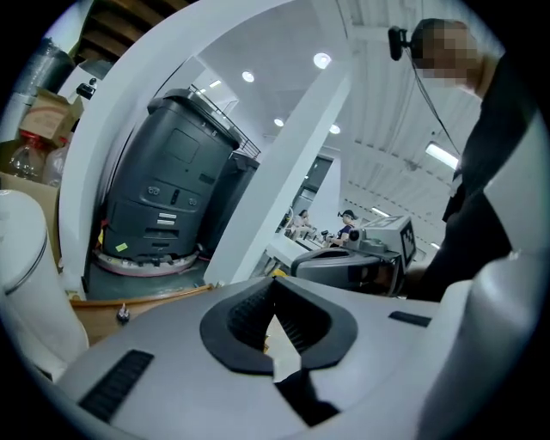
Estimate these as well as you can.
- Locate a dark grey machine with one point.
- (163,198)
- How far back from the lens is point (202,290)?
- 37.6 centimeters
